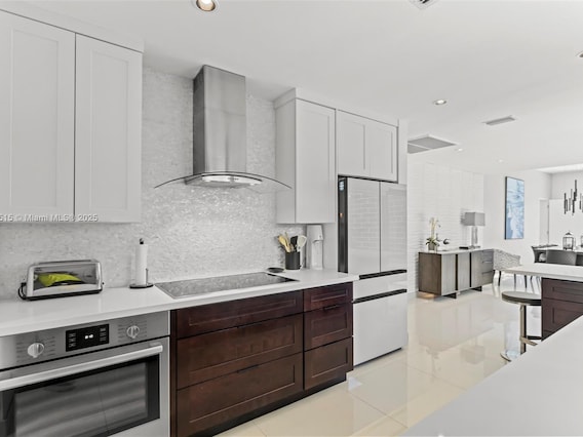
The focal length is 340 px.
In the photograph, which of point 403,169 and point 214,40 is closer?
point 214,40

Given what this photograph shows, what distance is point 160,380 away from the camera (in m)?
1.92

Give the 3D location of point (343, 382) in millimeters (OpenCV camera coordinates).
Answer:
(444, 1399, 2863)

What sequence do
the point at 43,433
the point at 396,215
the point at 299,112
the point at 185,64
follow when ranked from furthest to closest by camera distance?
1. the point at 396,215
2. the point at 299,112
3. the point at 185,64
4. the point at 43,433

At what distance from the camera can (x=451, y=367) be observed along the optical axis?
3.13 metres

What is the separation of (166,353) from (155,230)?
3.22 feet

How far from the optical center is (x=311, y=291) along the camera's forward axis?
261 cm

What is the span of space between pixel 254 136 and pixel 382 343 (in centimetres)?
237

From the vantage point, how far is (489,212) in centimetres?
784

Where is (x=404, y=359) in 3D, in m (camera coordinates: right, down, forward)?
(1.13, 1.41, 3.33)

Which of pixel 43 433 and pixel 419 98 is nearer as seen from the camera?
pixel 43 433

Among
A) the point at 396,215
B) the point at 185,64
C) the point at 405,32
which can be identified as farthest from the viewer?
the point at 396,215

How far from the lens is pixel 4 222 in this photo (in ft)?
6.23

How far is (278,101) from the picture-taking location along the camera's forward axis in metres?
3.19

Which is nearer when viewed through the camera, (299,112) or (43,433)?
(43,433)

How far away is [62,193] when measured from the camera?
6.47 feet

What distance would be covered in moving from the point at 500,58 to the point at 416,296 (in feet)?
14.9

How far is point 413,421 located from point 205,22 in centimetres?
293

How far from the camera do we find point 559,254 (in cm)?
525

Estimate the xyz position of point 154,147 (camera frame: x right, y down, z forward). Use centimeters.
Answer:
(-105, -55, 258)

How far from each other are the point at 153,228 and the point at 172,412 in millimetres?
1264

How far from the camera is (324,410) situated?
2.44m

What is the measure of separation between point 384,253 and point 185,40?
8.30ft
